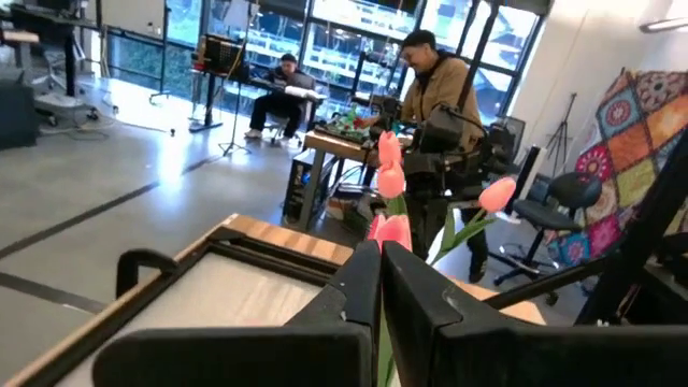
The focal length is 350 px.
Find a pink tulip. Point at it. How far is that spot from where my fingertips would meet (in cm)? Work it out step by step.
Where the fingertips would meet: at (379, 257), depth ≈ 11.0 cm
Pink tulip: at (496, 195), depth ≈ 41.3 cm
Forward = object depth − fingertip depth = 41.3 − 11.0 = 30.3 cm
Right of the fingertips ≈ 16.7 cm
Down from the fingertips ≈ -2.1 cm
Distance = √(forward² + right² + down²) = √(30.3² + 16.7² + (-2.1)²) = 34.7 cm
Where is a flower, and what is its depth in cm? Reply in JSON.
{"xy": [390, 229], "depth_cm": 24.5}
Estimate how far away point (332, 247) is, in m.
0.830
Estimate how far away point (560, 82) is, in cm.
425.6
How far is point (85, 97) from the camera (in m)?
4.159
